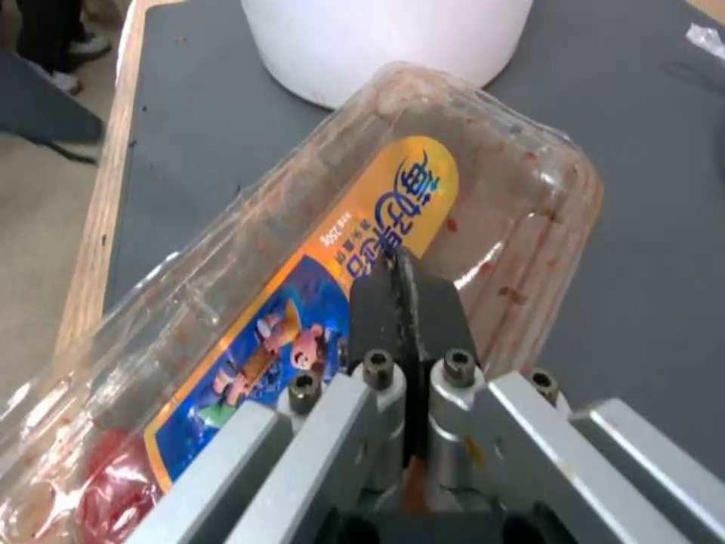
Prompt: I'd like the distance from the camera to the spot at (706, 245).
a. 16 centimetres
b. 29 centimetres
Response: a

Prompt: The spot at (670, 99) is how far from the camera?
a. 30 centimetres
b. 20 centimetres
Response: b

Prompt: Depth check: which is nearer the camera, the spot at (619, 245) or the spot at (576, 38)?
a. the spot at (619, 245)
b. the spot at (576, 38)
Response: a

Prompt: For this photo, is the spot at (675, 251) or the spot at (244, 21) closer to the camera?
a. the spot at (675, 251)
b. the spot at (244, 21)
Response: a

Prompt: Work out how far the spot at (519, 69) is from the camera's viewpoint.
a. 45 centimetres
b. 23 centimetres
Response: b

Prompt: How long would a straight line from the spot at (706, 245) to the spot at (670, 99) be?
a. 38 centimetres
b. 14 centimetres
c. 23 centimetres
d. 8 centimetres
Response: d

